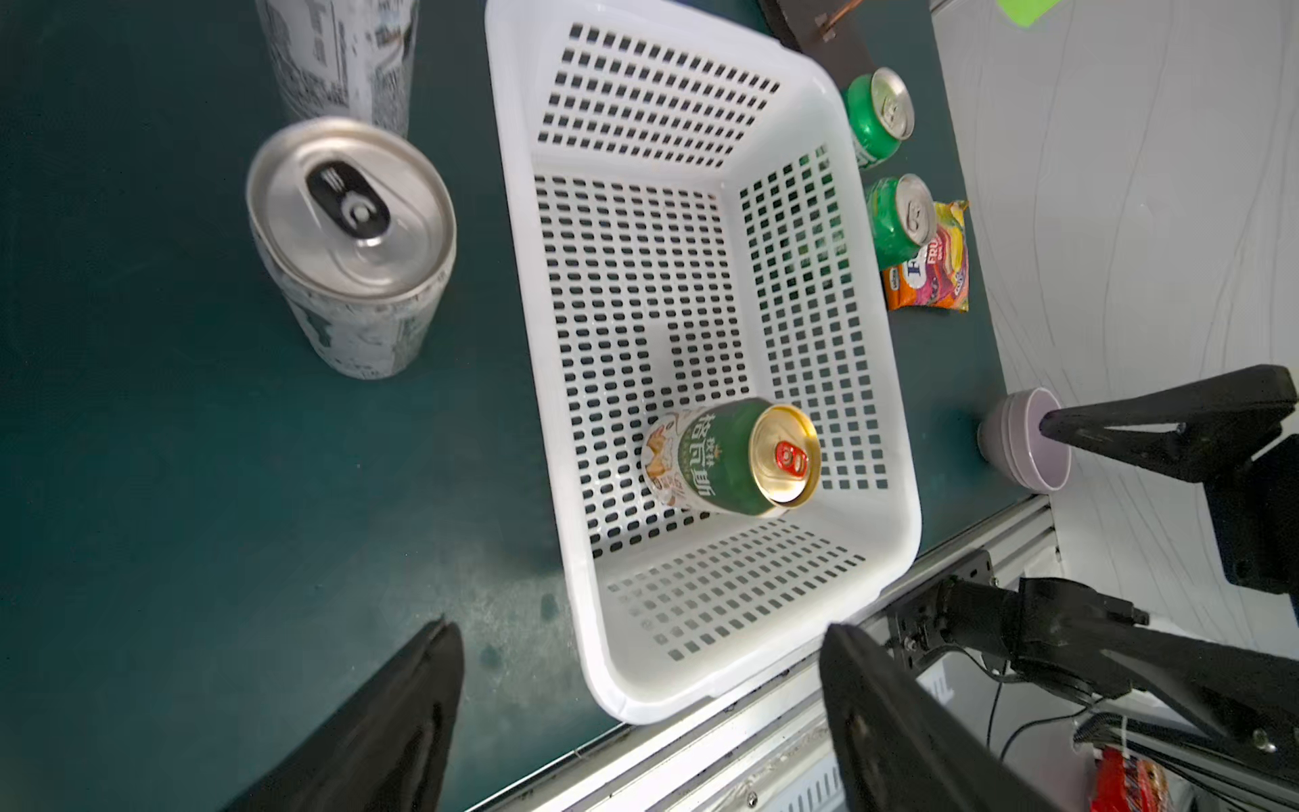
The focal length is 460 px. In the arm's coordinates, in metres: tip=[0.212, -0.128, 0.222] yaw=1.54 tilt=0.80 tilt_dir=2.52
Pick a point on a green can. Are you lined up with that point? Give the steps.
Green can: at (879, 117)
Going straight down, the gripper lands at: (471, 540)
Offset right in the image ≈ 0.252 m
Offset up in the image ≈ 0.281 m
Image right, in the arm's axes = (cos(yaw), sin(yaw)) = (cos(1.54), sin(1.54)) = (0.031, 1.000)
Image up, in the arm's axes = (-sin(yaw), cos(yaw)) = (-1.000, 0.031)
Move = offset right × image right + offset up × image up = 0.252 × (0.031, 1.000) + 0.281 × (-1.000, 0.031) = (-0.273, 0.261) m
Target = tip + move = (0.212, -0.128) + (-0.273, 0.261) = (-0.061, 0.133) m
Distance to move = √((-0.273)² + 0.261²) = 0.378 m
Lined up (within 0.02 m)? 0.378 ≥ 0.02, so no
